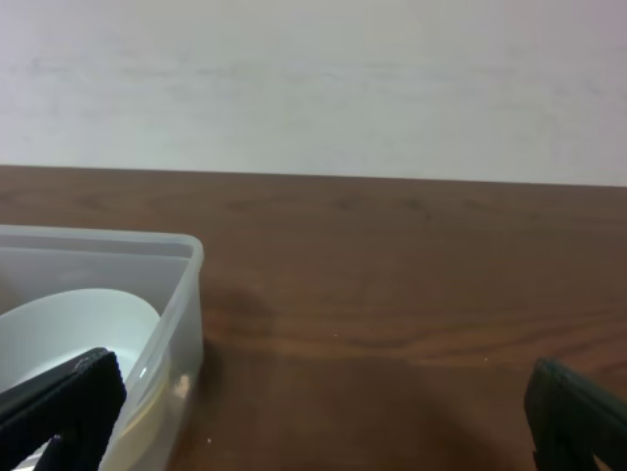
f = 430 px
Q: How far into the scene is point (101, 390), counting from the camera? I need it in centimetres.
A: 8.9
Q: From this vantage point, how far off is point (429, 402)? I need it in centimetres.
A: 28.9
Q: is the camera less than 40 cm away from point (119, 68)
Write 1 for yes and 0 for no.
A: 0
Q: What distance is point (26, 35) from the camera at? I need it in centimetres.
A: 53.6
